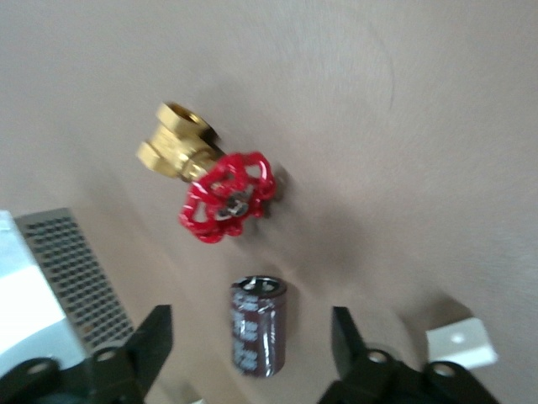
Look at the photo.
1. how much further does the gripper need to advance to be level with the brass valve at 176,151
~0.9 centimetres
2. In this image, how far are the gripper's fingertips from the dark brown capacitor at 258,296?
~1.7 centimetres
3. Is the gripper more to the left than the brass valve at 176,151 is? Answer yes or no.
no
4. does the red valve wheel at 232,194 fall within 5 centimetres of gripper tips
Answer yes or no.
no
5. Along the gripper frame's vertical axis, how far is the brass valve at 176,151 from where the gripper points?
8.9 centimetres up
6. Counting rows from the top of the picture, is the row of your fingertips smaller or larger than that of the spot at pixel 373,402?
smaller
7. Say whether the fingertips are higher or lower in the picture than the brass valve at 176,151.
lower
